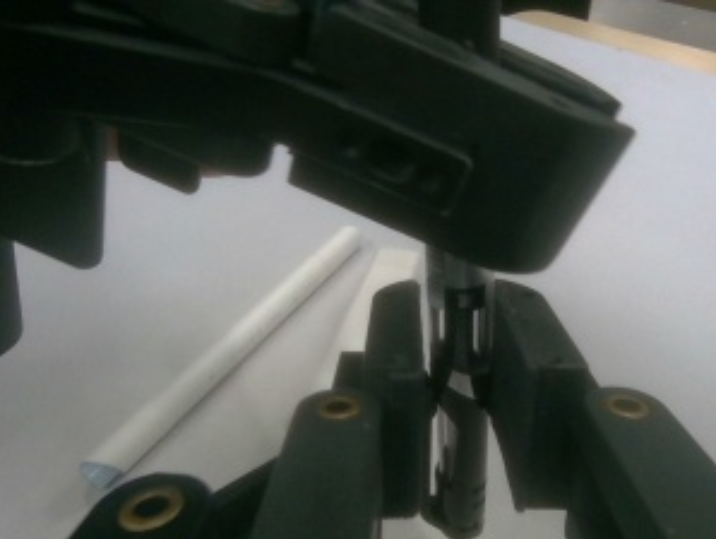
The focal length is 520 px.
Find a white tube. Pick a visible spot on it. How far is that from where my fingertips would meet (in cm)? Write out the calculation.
Where the fingertips would meet: pixel (449, 319), depth ≈ 11.2 cm
White tube: pixel (140, 431), depth ≈ 17.6 cm
Ahead = object depth - fingertip depth = 17.6 - 11.2 = 6.4 cm
Right of the fingertips ≈ -10.0 cm
Down from the fingertips ≈ 4.2 cm
Total distance = √(ahead² + right² + down²) = √(6.4² + (-10.0)² + 4.2²) = 12.6 cm
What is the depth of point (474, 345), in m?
0.087
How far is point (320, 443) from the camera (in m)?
0.062
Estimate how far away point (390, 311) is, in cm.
9.3
